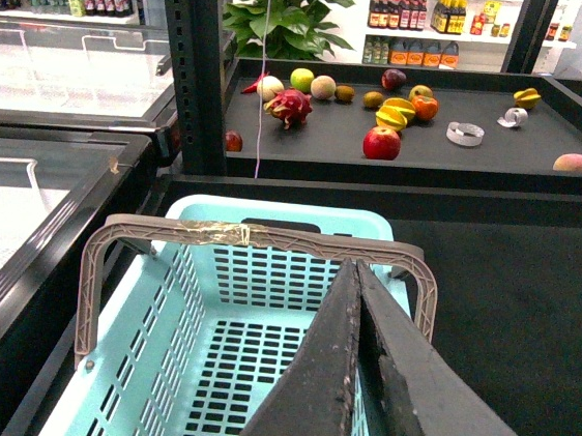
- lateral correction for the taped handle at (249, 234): left
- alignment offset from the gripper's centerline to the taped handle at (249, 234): left by 5.7 cm, then down by 12.1 cm
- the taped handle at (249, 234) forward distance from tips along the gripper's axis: 18.1 cm
